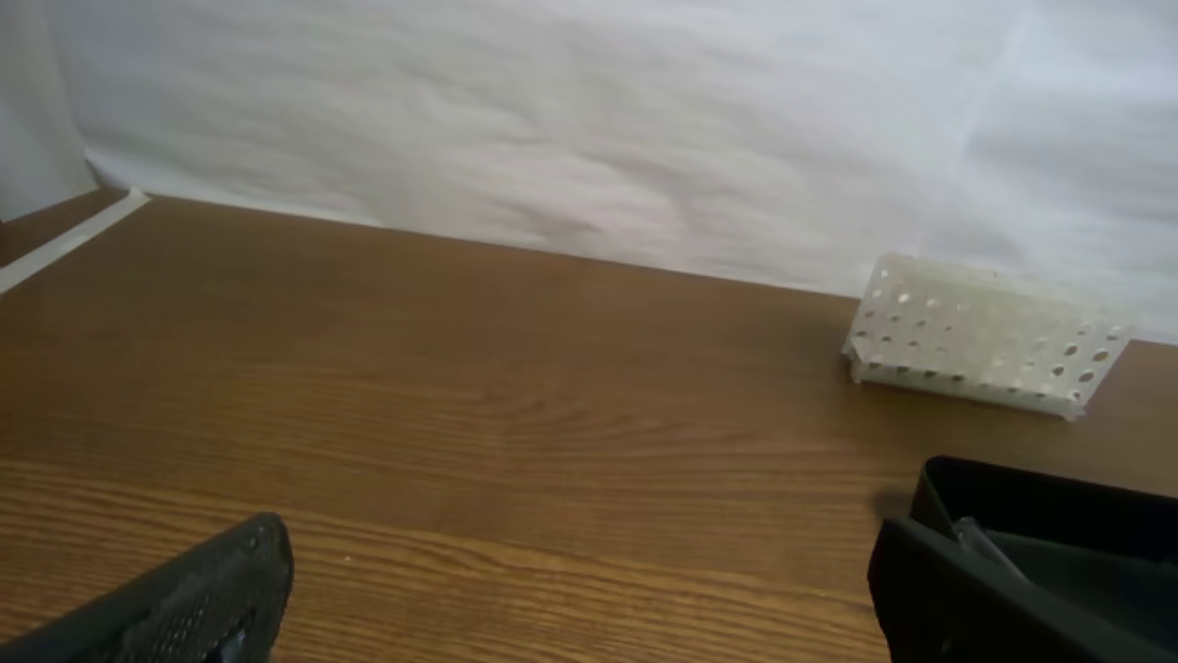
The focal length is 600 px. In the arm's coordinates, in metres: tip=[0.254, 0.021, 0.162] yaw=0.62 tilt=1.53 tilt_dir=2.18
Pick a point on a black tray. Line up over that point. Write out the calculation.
Black tray: pixel (1066, 488)
Spot straight below the gripper: below the image
Offset right in the image ≈ 0.285 m
Offset up in the image ≈ 0.201 m
Image right, in the arm's axes = (cos(yaw), sin(yaw)) = (cos(0.62), sin(0.62)) = (0.814, 0.581)
Image up, in the arm's axes = (-sin(yaw), cos(yaw)) = (-0.581, 0.814)
Move = offset right × image right + offset up × image up = 0.285 × (0.814, 0.581) + 0.201 × (-0.581, 0.814) = (0.115, 0.329) m
Target = tip + move = (0.254, 0.021) + (0.115, 0.329) = (0.369, 0.350) m
Distance to move = √(0.115² + 0.329²) = 0.349 m
Lined up already (within 0.02 m)? 0.349 ≥ 0.02, so no
